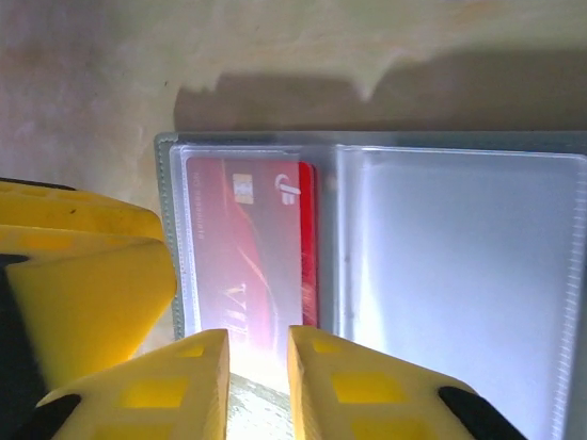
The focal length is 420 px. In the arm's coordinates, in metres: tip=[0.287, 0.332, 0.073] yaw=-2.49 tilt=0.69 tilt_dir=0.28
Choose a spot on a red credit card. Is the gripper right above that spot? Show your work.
Red credit card: pixel (253, 206)
Where the gripper would land: (352, 274)
Offset right in the picture ≈ -0.037 m
Offset up in the picture ≈ 0.019 m
Picture right, in the arm's axes = (cos(yaw), sin(yaw)) = (cos(-2.49), sin(-2.49)) = (-0.795, -0.606)
Picture up, in the arm's axes = (-sin(yaw), cos(yaw)) = (0.606, -0.795)
Move = offset right × picture right + offset up × picture up = -0.037 × (-0.795, -0.606) + 0.019 × (0.606, -0.795) = (0.041, 0.007) m
Goal = tip + move = (0.287, 0.332) + (0.041, 0.007) = (0.328, 0.339) m
Distance to move = √(0.041² + 0.007²) = 0.042 m
Lined up (within 0.02 m)? 0.042 ≥ 0.02, so no
